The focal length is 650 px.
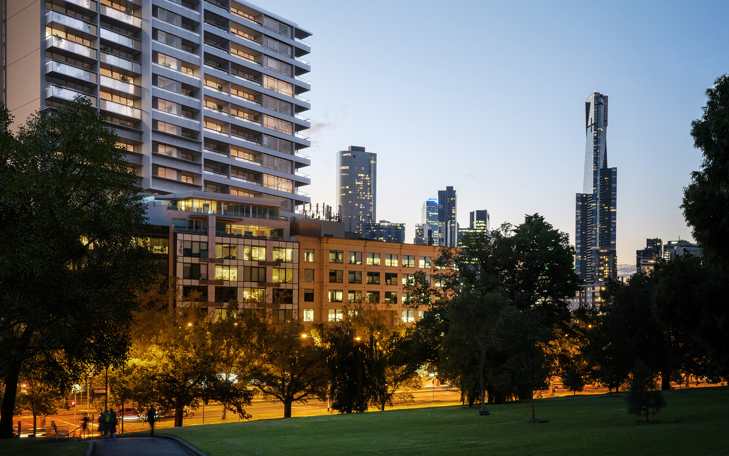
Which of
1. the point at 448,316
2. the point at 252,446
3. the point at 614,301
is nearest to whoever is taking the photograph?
the point at 252,446

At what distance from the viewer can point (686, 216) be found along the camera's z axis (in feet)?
99.7

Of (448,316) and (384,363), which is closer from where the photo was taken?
(448,316)

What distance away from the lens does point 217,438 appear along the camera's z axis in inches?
1287

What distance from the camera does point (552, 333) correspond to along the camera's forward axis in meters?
59.4

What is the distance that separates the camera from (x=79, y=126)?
109 ft

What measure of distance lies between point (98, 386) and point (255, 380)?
57.7 feet

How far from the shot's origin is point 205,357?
2264 inches

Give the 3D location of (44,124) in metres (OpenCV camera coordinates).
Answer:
(-16.19, -5.26, 33.12)

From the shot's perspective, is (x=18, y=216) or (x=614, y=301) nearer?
(x=18, y=216)

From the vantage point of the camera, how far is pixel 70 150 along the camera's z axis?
3316 cm

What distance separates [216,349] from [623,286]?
41508 millimetres

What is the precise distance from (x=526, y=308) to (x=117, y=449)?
37752 mm

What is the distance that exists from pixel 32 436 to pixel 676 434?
39.0m

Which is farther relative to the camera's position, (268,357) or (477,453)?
(268,357)

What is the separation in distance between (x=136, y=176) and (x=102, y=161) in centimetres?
278

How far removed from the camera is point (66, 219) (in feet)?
99.0

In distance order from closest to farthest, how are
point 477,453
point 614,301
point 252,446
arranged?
point 477,453 → point 252,446 → point 614,301

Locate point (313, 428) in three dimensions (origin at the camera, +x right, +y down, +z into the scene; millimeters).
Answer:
(-2973, 11636, 38062)

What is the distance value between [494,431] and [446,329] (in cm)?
2766

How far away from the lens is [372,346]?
57750mm

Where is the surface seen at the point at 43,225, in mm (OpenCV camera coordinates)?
(-14452, -94, 29438)

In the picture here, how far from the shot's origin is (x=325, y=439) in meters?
31.6
